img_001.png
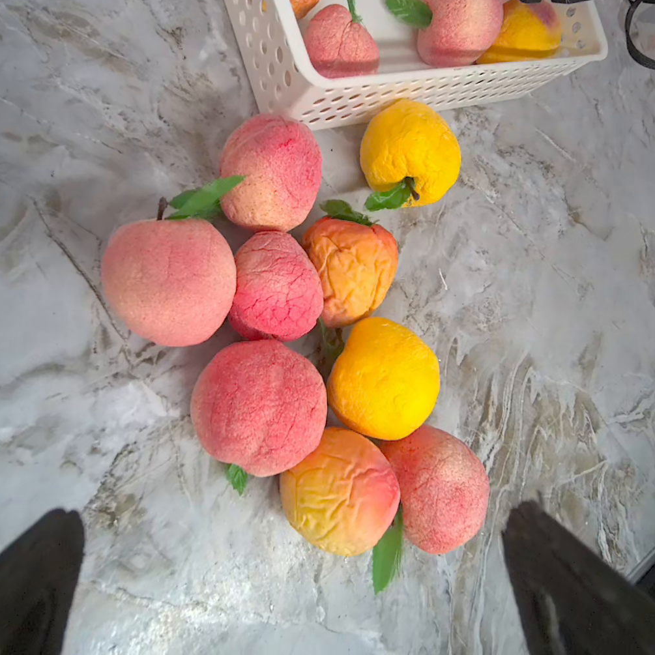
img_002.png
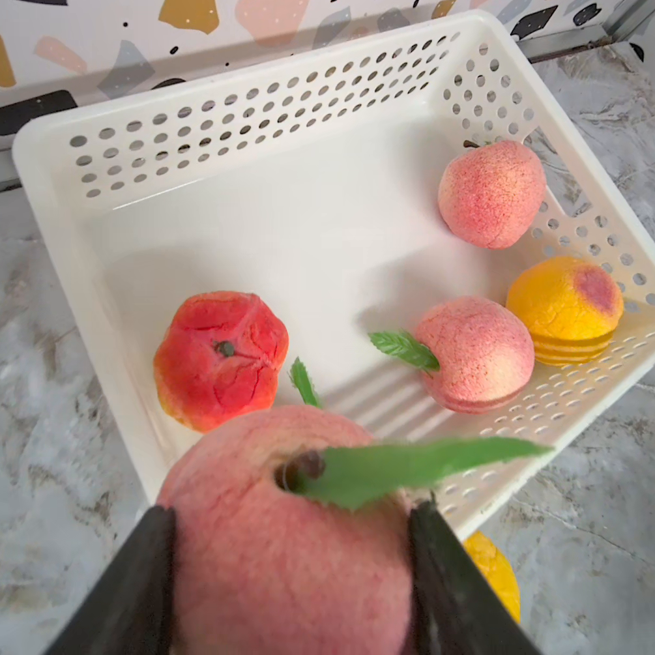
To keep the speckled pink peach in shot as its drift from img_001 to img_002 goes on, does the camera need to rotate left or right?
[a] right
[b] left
[a] right
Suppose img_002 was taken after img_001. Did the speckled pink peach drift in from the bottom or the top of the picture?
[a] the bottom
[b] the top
[a] the bottom
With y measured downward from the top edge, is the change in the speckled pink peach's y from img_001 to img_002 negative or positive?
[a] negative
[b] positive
[a] negative
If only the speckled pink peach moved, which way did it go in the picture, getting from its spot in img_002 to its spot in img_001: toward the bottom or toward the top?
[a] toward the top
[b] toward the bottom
[b] toward the bottom
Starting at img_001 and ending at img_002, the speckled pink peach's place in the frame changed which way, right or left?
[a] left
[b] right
[b] right
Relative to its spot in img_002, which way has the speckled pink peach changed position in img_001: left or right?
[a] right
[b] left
[b] left
